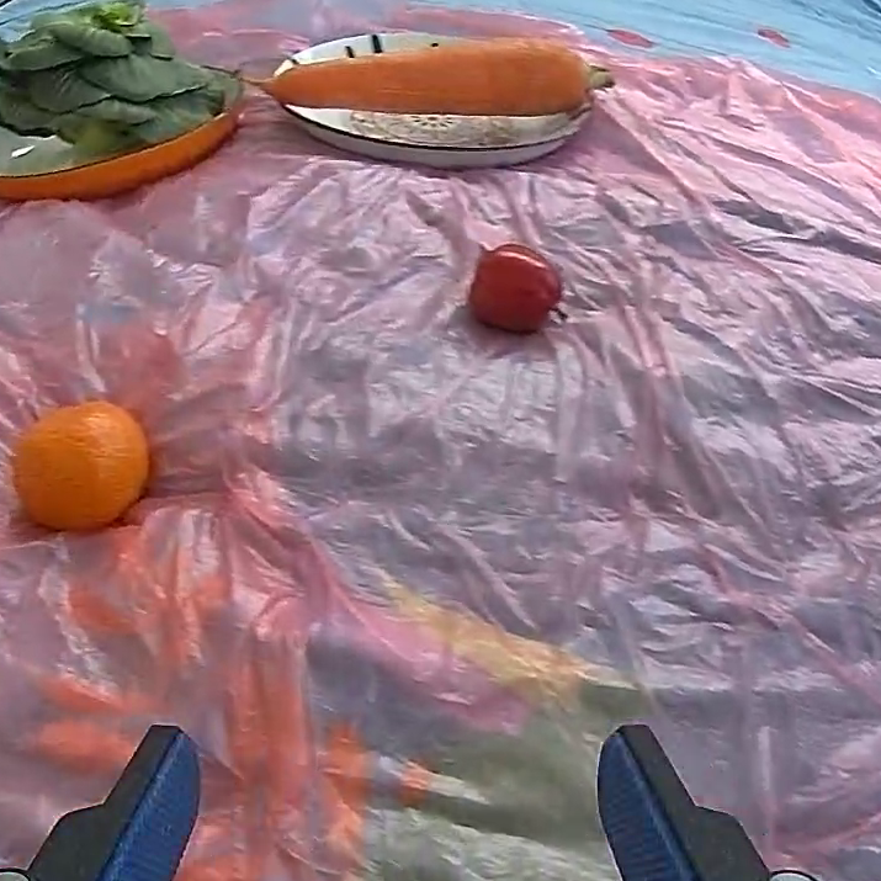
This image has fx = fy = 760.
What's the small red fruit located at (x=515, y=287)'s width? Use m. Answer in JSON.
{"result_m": 0.034}
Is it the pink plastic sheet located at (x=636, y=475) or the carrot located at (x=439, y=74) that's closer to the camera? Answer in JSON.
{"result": "pink plastic sheet"}
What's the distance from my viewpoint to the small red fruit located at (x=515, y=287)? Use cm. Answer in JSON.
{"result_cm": 26.9}
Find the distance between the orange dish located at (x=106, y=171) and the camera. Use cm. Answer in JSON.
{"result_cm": 33.7}
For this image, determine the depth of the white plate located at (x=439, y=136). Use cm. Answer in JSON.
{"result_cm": 36.4}
